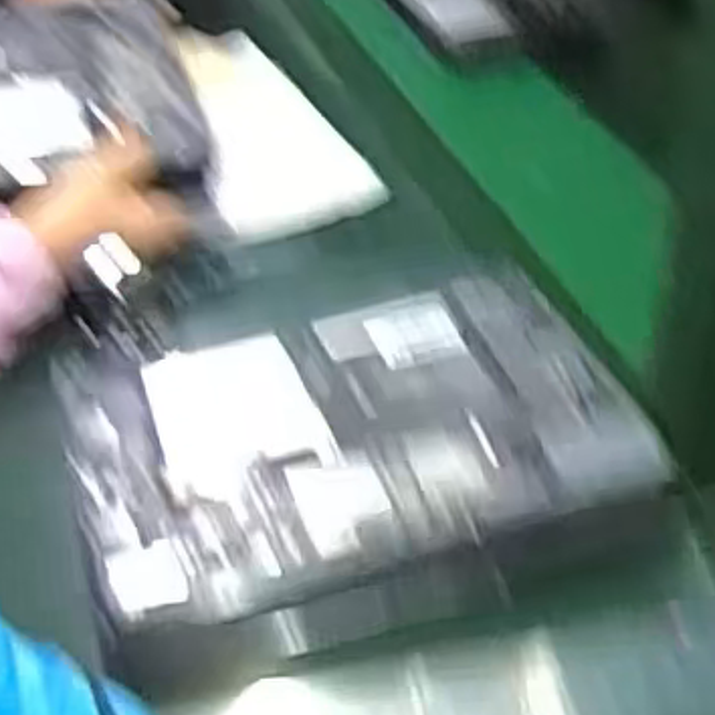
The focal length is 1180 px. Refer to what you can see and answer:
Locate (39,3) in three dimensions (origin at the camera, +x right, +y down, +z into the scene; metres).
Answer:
(-0.262, -0.291, 0.948)

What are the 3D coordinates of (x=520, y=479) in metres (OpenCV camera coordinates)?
(0.073, 0.055, 0.540)

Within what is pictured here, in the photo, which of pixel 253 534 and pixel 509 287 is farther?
pixel 509 287

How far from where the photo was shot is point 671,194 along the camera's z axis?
920 mm

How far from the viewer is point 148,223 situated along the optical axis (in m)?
0.725

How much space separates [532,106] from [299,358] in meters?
0.450

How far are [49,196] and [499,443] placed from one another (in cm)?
33.9

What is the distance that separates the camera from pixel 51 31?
2.994 ft

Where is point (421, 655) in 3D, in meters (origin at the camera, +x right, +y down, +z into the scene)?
(0.026, 0.124, 0.507)

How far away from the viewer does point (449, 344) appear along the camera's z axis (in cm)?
62.4

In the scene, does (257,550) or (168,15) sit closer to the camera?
(257,550)

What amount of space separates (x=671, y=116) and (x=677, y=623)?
1.701 feet

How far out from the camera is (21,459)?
66.6 centimetres

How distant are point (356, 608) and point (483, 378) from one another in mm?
135

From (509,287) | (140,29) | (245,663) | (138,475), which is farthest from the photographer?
(140,29)

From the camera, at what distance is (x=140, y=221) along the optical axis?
28.38 inches

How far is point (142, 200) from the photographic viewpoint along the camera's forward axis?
721 millimetres

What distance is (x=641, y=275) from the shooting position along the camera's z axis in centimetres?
91.7

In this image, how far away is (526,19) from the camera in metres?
1.052

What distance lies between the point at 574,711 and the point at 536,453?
4.50 inches

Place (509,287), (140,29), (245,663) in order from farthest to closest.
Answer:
(140,29)
(509,287)
(245,663)

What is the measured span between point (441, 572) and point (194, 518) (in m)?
0.111

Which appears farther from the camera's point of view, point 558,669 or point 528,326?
point 528,326
